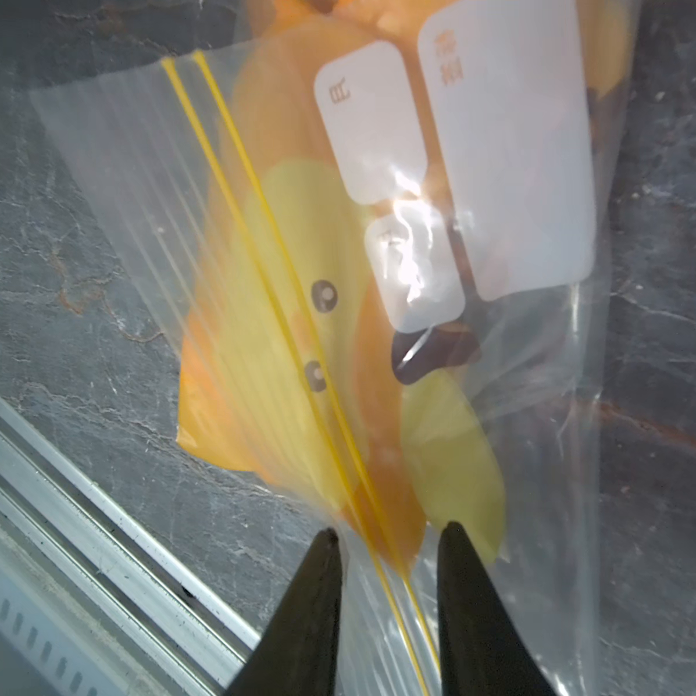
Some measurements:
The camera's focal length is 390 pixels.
Which way is the ziploc bag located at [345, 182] from the gripper, left or right?
left
Along the gripper's forward direction, how far do the fingertips have left to the ziploc bag?
0.044m
Identify whether the end effector should move up or down in the wrist image to point at the ziploc bag.
up
